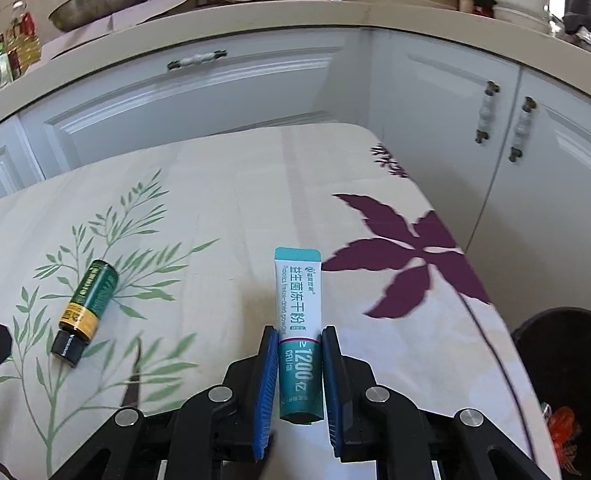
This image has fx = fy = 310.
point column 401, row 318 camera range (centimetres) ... 15.5
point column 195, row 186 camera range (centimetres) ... 26.9
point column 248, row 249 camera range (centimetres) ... 20.2
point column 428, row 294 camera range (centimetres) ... 16.5
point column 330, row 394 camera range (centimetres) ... 8.2
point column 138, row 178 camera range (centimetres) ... 29.6
